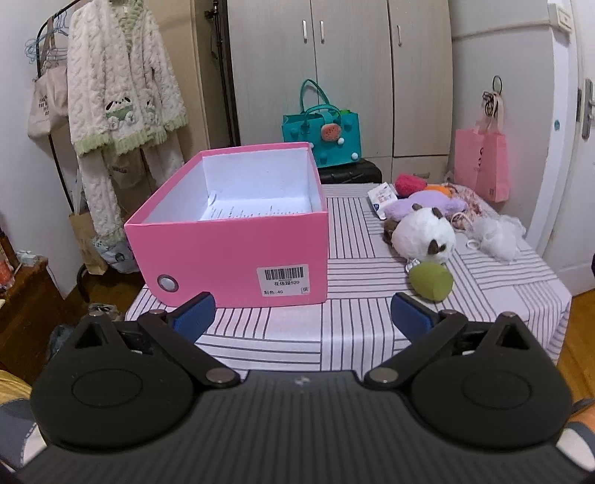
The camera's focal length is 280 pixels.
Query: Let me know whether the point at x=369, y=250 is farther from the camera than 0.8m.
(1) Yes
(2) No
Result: (2)
